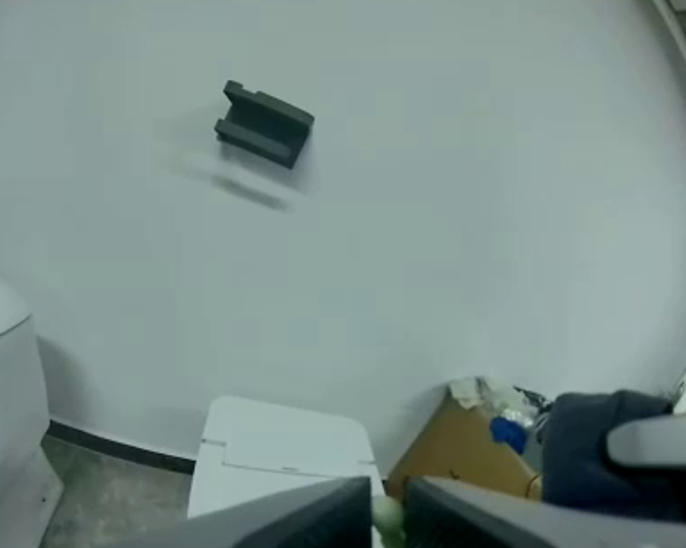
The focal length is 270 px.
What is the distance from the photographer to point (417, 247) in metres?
0.68

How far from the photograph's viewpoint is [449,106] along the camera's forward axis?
59.3 cm

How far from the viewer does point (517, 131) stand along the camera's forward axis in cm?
62.2

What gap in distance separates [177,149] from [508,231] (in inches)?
33.02

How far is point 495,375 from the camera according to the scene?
83.6cm

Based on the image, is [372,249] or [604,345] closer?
[372,249]

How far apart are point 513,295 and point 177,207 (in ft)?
3.10

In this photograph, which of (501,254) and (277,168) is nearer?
(277,168)

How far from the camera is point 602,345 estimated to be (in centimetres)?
91.5

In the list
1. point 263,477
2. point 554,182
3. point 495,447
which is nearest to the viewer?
point 263,477

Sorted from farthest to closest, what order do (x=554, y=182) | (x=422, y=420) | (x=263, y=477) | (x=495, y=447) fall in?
(x=422, y=420), (x=554, y=182), (x=495, y=447), (x=263, y=477)

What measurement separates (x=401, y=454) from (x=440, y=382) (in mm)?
378

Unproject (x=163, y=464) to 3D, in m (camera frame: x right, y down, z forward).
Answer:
(-0.684, 0.635, 0.731)

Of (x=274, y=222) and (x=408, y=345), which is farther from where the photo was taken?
(x=408, y=345)

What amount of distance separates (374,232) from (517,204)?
0.42 m

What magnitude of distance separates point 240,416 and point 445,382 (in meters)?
0.66

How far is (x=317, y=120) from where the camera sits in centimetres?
57.7

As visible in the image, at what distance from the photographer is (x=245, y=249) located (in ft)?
2.06

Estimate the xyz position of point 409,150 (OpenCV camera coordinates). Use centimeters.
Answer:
(14.7, -29.2, 61.5)

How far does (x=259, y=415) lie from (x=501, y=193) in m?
0.84

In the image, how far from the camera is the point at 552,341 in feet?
2.75

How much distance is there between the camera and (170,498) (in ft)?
2.15

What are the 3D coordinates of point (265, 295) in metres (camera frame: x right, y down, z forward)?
(-0.190, 0.048, 0.658)
